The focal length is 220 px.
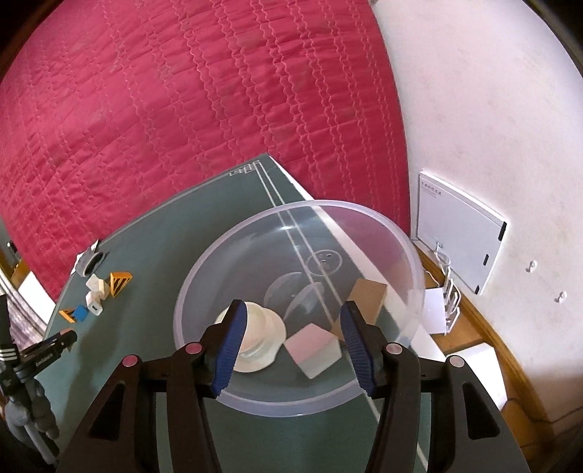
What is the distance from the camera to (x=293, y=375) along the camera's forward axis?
0.505ft

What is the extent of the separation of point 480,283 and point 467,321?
0.728ft

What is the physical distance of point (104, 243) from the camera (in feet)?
1.768

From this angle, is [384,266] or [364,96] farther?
[364,96]

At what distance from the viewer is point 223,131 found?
545mm

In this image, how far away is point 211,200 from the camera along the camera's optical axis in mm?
458

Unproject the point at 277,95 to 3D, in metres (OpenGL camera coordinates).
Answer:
(-0.043, 0.421, -0.522)

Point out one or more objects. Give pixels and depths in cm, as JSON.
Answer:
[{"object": "white disc", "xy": [262, 338], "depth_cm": 16.0}, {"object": "pink block", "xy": [313, 349], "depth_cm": 13.1}, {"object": "brown block", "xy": [368, 297], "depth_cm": 17.2}]

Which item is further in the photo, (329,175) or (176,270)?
(329,175)

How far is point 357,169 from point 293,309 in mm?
632

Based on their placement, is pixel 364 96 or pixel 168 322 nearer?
pixel 168 322

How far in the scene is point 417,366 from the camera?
0.200ft

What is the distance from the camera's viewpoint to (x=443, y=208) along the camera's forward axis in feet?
2.192

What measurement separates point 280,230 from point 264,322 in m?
0.138

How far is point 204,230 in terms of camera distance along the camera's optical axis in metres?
0.368

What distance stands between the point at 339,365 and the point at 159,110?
2.218 feet

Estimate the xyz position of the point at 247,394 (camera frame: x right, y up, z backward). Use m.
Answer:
(-0.035, -0.117, -0.146)

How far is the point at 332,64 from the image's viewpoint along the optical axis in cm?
49.5
